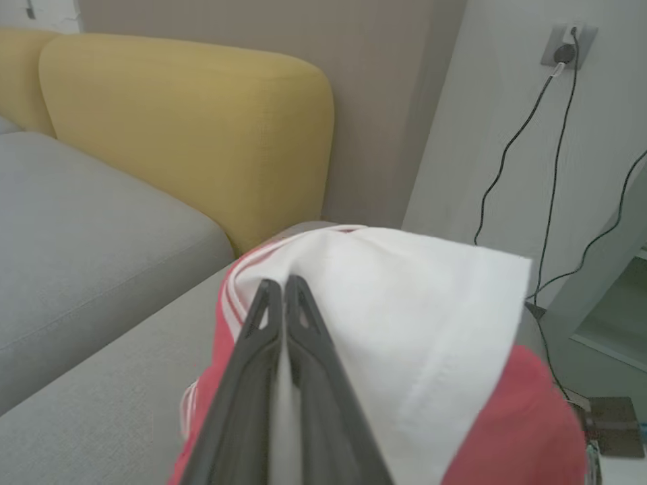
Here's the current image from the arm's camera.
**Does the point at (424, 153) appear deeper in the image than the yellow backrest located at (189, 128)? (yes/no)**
yes

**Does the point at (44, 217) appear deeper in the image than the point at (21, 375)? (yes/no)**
yes

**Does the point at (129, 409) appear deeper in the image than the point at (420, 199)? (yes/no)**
no

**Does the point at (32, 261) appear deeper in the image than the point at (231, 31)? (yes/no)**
no

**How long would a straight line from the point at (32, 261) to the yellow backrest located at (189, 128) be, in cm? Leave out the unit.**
45.8

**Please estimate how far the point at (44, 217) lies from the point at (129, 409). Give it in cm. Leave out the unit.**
57.5

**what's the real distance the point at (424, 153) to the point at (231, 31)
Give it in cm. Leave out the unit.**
67.4

